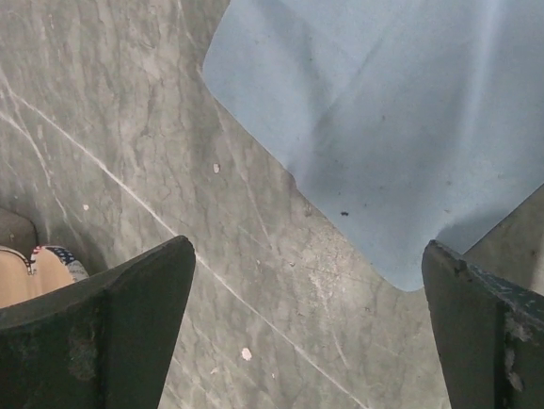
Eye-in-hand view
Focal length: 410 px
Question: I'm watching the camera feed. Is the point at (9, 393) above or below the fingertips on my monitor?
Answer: Below

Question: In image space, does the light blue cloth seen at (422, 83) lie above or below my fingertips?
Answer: Above

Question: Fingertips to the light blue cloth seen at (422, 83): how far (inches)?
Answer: Approximately 3 in

